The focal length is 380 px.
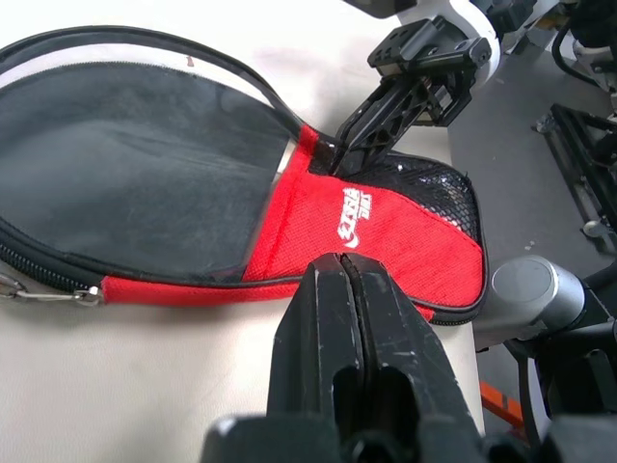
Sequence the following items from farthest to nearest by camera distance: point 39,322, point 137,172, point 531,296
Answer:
point 531,296, point 137,172, point 39,322

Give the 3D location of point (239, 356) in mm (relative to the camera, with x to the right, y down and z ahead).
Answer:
(-28, 50, 156)

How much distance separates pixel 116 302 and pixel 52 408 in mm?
42

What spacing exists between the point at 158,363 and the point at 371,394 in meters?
0.112

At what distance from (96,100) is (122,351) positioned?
0.122 metres

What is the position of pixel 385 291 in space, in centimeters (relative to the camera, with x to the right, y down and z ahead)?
(1.5, 1.1, 7.4)

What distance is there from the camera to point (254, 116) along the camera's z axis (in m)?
0.229

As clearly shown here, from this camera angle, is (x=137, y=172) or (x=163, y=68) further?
(x=163, y=68)

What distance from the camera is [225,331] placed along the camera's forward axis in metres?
0.161

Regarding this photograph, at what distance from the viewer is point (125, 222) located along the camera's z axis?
16.7 cm

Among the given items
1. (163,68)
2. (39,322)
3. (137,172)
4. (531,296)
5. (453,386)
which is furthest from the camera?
(531,296)

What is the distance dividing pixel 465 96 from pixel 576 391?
0.958 feet

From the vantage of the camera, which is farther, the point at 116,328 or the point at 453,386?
the point at 116,328

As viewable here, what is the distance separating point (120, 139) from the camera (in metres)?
0.180

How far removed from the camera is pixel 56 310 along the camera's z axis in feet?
0.485

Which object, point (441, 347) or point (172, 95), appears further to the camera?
point (172, 95)

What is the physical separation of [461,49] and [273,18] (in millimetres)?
230

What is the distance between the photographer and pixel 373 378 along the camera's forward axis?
6.1cm

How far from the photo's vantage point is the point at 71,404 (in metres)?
0.133

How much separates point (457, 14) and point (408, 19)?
0.103 ft

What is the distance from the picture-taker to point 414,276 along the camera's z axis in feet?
0.612

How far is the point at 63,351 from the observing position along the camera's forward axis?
0.141 m

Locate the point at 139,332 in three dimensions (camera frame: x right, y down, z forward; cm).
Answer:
(-6.8, 3.9, 15.2)
